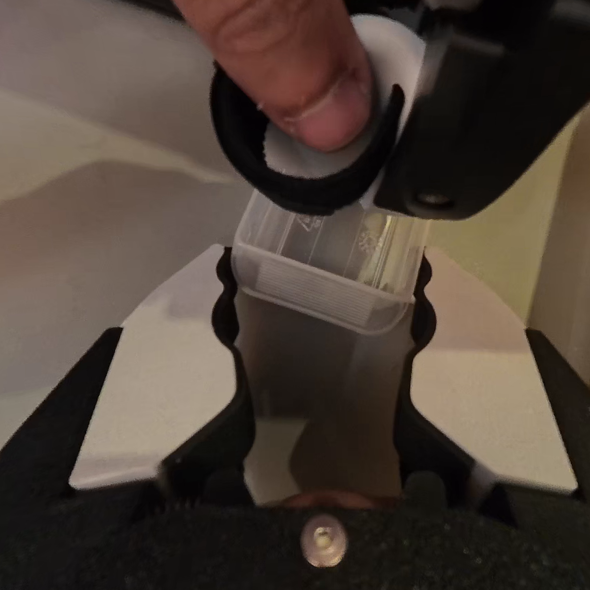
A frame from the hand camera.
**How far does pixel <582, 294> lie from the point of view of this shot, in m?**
0.157 m

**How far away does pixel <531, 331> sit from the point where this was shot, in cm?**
8.5 cm

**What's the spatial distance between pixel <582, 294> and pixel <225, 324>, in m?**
0.156 m

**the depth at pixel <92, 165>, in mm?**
178 mm

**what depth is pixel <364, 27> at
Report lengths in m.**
0.060 m

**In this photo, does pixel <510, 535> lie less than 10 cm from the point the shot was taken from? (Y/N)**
Y

